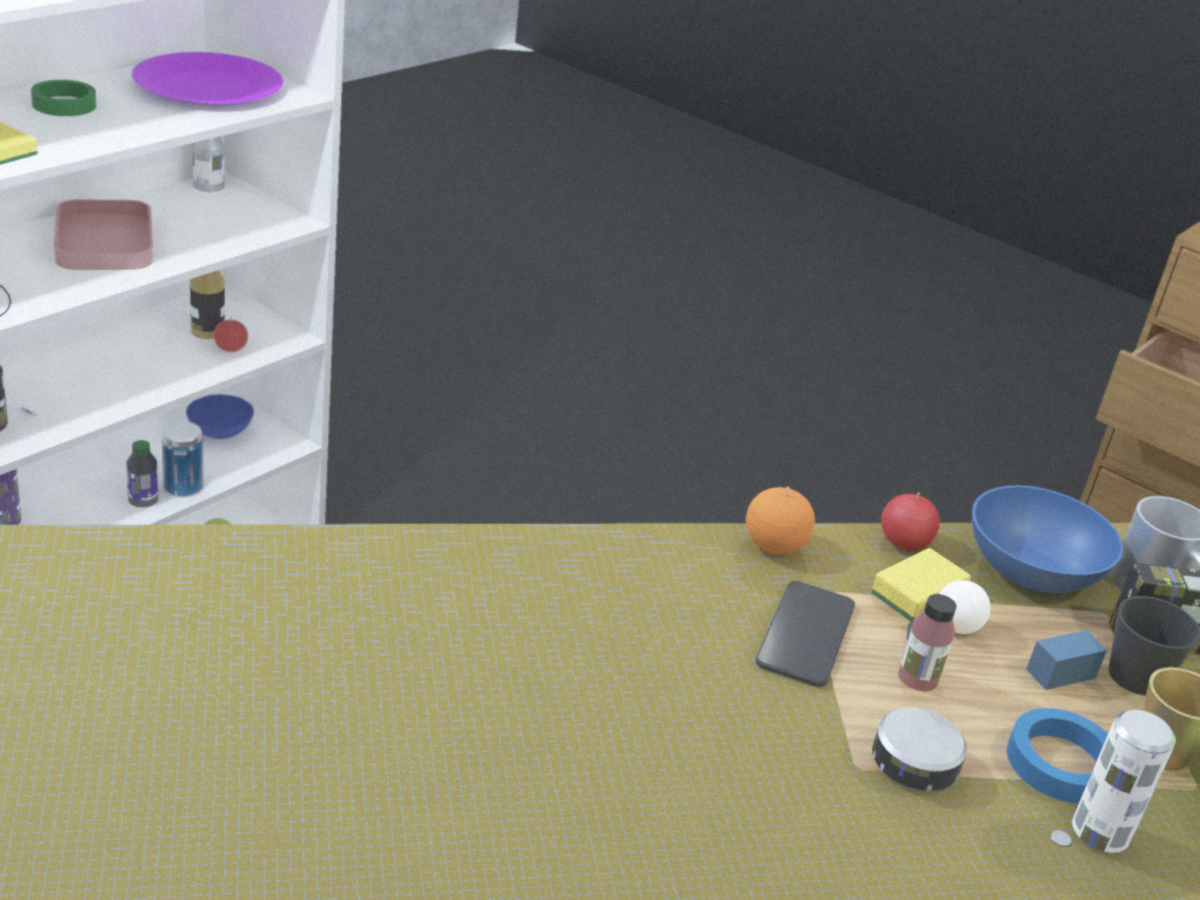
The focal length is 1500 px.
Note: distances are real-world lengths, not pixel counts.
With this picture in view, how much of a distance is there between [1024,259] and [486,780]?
3738 millimetres

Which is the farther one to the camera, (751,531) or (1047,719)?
(751,531)

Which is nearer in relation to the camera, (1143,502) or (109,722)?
(109,722)

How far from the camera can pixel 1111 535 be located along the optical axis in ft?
5.678

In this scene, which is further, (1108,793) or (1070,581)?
(1070,581)

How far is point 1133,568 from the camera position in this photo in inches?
64.01

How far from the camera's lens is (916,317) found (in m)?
4.242

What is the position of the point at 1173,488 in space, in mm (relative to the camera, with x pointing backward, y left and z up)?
(-2933, -1118, -75)

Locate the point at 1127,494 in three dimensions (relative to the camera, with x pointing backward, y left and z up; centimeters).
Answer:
(-300.1, -105.2, -8.9)

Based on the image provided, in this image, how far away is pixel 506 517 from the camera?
10.408 feet

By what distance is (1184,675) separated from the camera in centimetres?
149.2

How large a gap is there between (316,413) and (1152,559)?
5.367 ft

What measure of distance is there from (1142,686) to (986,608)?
0.176m

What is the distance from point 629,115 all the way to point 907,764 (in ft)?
13.759

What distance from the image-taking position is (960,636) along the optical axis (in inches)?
63.80

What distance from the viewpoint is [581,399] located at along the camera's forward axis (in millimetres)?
3622

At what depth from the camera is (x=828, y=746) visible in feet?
4.752

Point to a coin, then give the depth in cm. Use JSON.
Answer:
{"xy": [1060, 838], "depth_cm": 138.2}
